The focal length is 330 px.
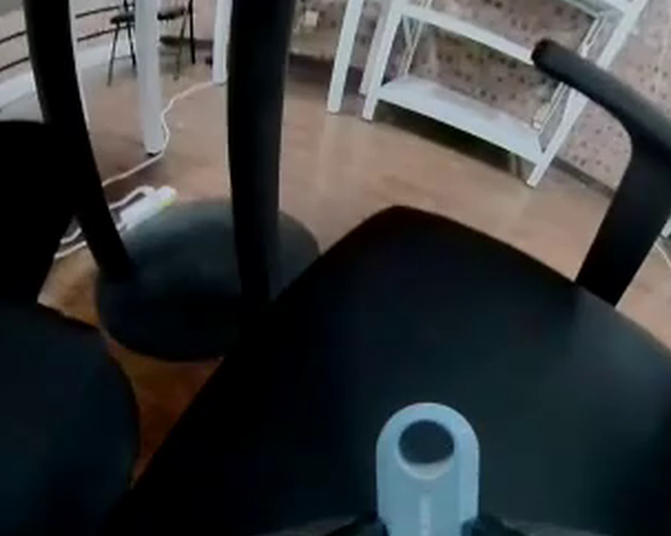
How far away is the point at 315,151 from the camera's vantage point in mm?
1364

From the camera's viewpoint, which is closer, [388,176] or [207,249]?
[207,249]

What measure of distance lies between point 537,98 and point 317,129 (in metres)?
1.314

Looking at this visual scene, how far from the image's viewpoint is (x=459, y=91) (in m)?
1.951

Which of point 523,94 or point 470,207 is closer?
point 470,207

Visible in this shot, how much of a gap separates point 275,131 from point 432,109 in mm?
1313

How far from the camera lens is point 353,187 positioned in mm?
1203

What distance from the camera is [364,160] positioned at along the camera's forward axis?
1363 mm

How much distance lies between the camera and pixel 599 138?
1.648 m

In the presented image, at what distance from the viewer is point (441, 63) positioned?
75.10 inches

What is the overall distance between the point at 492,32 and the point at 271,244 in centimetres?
201.9

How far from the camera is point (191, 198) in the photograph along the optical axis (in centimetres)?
105.2

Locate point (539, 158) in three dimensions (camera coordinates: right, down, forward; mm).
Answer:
(951, -583, 1439)

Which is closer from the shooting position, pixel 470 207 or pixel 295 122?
pixel 470 207

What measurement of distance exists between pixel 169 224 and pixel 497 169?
1.439 metres

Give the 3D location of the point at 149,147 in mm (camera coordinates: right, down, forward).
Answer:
(-672, -441, 1199)

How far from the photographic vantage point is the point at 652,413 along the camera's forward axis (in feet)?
0.604

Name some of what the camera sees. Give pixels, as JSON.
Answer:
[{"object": "light-blue utility cutter", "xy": [426, 523]}]
